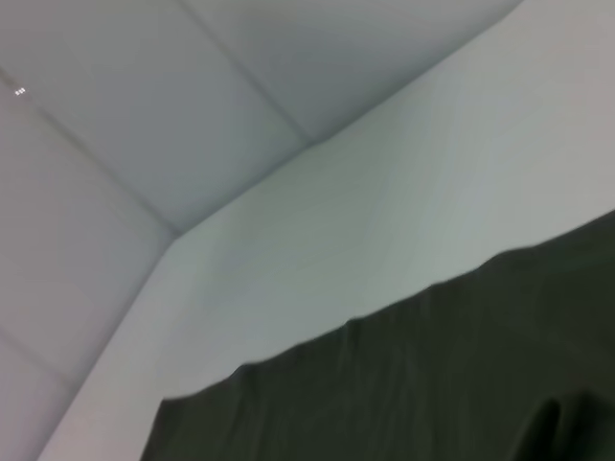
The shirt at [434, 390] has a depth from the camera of 410 mm.
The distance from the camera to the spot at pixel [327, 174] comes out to 881 mm.
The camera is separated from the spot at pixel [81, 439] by 832 mm.
